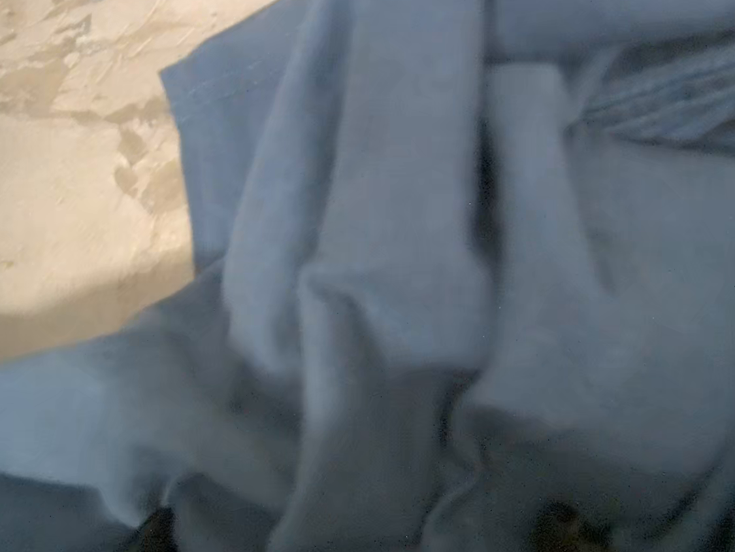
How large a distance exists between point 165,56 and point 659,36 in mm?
164

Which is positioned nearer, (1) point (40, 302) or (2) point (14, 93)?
(1) point (40, 302)

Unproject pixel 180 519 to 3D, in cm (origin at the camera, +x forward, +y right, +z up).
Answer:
(8.9, -3.9, -4.7)

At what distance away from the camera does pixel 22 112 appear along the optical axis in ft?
0.61

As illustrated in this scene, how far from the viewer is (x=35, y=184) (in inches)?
6.81

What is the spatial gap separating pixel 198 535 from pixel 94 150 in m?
0.14

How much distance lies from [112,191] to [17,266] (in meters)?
0.04

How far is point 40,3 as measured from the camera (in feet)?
0.66

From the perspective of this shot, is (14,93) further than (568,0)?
Yes

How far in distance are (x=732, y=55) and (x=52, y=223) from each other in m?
0.21

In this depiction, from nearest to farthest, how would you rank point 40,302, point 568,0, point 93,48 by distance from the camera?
point 568,0, point 40,302, point 93,48

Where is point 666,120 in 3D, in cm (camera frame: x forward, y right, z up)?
(10.3, 6.8, 3.3)

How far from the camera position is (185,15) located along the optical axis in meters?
0.18

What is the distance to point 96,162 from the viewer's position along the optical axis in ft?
0.55

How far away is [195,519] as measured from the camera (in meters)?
0.09

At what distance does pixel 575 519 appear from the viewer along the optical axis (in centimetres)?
8.7

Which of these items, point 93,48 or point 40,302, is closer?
point 40,302

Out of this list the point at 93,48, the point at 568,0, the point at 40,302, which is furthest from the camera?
the point at 93,48

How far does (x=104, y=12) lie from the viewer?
7.46 inches

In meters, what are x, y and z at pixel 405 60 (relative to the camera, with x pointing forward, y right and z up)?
(0.086, 0.007, 0.038)

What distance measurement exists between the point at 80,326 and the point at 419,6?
0.466 feet

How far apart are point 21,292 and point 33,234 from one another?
0.070 ft

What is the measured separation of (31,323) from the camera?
156 mm
